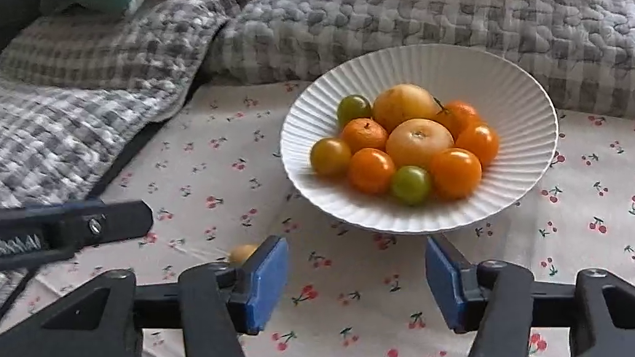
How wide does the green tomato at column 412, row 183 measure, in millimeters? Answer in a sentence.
To grasp the green tomato at column 412, row 183, the gripper must open about 26 millimeters.
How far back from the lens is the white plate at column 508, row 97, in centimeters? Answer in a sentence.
In camera coordinates, the white plate at column 508, row 97 has a depth of 36.2 centimeters.
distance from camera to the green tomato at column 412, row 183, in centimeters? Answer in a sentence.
From the viewpoint of this photo, the green tomato at column 412, row 183 is 29.5 centimeters away.
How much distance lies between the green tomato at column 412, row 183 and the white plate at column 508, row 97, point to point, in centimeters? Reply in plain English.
Straight-line distance, the green tomato at column 412, row 183 to the white plate at column 508, row 97: 12.7 centimeters.
